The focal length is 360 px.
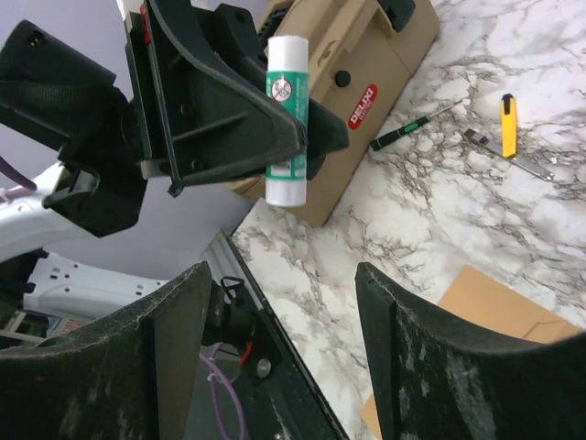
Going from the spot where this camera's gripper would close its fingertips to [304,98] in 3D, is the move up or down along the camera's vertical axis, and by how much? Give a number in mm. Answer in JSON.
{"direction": "up", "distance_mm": 74}

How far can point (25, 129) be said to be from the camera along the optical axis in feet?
0.814

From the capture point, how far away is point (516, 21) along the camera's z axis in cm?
51.4

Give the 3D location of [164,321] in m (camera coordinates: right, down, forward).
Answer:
(-0.036, 0.027, 0.098)

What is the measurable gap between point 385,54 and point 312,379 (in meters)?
0.497

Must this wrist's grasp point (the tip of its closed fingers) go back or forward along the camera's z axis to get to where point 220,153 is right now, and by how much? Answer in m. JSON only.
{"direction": "forward", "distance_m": 0.036}

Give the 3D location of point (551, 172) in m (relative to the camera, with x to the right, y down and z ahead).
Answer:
(0.284, -0.055, 0.394)

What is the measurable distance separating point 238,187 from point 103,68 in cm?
25.2

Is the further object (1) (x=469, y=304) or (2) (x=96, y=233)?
(1) (x=469, y=304)

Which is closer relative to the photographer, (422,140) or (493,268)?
(493,268)

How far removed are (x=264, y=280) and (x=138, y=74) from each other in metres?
0.511

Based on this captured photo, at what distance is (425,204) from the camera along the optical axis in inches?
19.35

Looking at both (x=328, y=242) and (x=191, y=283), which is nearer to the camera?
(x=191, y=283)

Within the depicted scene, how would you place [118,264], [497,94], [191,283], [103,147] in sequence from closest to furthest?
[191,283]
[103,147]
[497,94]
[118,264]

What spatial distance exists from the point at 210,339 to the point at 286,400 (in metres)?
0.145

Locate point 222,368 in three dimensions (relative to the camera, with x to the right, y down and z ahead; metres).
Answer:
(-0.130, 0.259, 0.636)

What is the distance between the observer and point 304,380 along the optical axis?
1.653 feet

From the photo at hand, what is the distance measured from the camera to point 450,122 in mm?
521

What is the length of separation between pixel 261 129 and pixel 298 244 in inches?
19.23

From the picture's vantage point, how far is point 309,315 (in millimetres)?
553

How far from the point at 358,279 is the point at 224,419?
54.5 cm

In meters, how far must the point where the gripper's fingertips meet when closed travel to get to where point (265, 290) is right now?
0.515

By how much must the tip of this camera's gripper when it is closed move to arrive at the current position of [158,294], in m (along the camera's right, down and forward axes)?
(-0.036, 0.002, -0.041)

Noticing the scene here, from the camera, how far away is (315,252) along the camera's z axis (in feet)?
1.979

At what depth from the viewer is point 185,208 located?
0.795m

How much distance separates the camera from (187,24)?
0.593 feet

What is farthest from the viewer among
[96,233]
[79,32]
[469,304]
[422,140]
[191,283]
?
[79,32]
